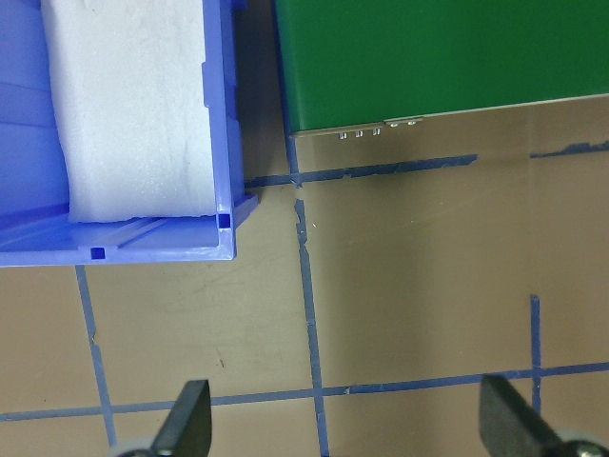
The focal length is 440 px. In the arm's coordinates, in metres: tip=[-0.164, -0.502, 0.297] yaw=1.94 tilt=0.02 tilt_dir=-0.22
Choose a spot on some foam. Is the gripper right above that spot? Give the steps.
Foam: at (126, 57)
Spot straight below the gripper: (324, 248)
Offset right in the image ≈ -0.175 m
Offset up in the image ≈ 0.182 m
Image right, in the arm's axes = (cos(yaw), sin(yaw)) = (cos(1.94), sin(1.94)) = (-0.361, 0.933)
Image up, in the arm's axes = (-sin(yaw), cos(yaw)) = (-0.933, -0.361)
Move = offset right × image right + offset up × image up = -0.175 × (-0.361, 0.933) + 0.182 × (-0.933, -0.361) = (-0.107, -0.229) m
Target = tip + move = (-0.164, -0.502) + (-0.107, -0.229) = (-0.271, -0.731) m
Length of the move = √((-0.107)² + (-0.229)²) = 0.253 m
Lined up (within 0.02 m)? 0.253 ≥ 0.02, so no
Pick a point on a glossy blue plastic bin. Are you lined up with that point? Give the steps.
Glossy blue plastic bin: at (36, 232)
Spot straight below the gripper: (324, 248)
Offset right in the image ≈ -0.244 m
Offset up in the image ≈ 0.032 m
Image right, in the arm's axes = (cos(yaw), sin(yaw)) = (cos(1.94), sin(1.94)) = (-0.361, 0.933)
Image up, in the arm's axes = (-sin(yaw), cos(yaw)) = (-0.933, -0.361)
Move = offset right × image right + offset up × image up = -0.244 × (-0.361, 0.933) + 0.032 × (-0.933, -0.361) = (0.058, -0.239) m
Target = tip + move = (-0.164, -0.502) + (0.058, -0.239) = (-0.106, -0.741) m
Length of the move = √(0.058² + (-0.239)²) = 0.246 m
Lined up (within 0.02 m)? 0.246 ≥ 0.02, so no
